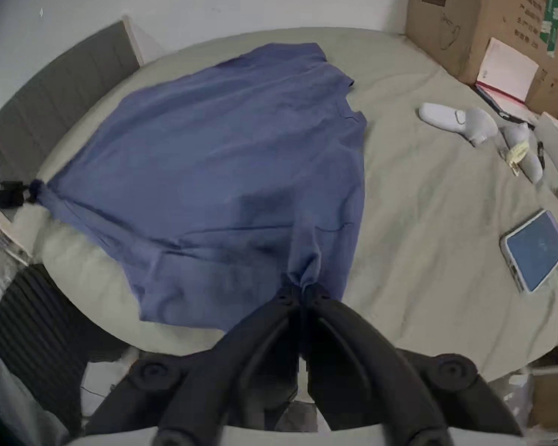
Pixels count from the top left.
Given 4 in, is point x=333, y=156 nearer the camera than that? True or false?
false
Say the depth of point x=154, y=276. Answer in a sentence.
Seen from the camera, point x=154, y=276 lies at a depth of 6.9 in.
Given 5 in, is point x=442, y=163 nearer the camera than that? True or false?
false
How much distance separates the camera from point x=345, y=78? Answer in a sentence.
Point x=345, y=78 has a depth from the camera of 12.1 in.
